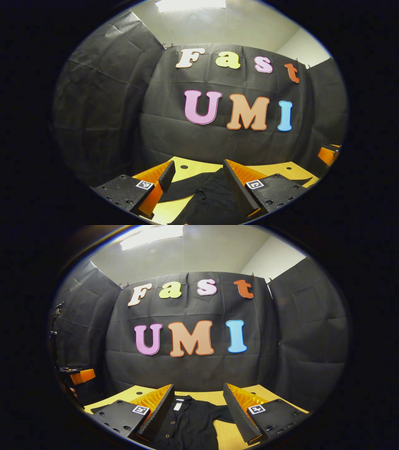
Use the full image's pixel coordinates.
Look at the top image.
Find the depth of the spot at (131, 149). roughly 64.9 centimeters
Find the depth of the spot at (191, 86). roughly 82.5 centimeters
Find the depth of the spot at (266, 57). roughly 71.0 centimeters
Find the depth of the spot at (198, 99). roughly 79.1 centimeters
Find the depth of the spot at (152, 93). roughly 87.0 centimeters
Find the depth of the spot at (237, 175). roughly 8.4 centimeters
